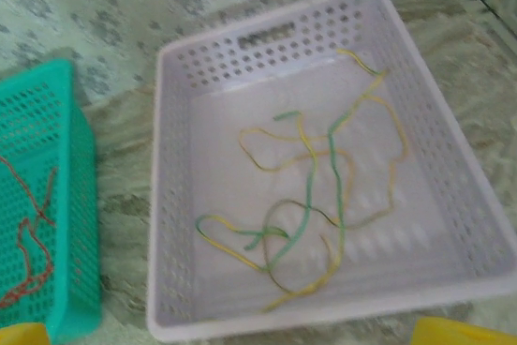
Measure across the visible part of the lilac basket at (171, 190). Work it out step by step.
Physical size: about 25.5 cm
Edges: (153, 182), (463, 134)
Size in the image = sqrt((463 - 153)^2 + (182 - 134)^2) = 314 px
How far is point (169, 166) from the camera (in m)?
0.37
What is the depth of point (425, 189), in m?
0.34
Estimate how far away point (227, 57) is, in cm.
44.5
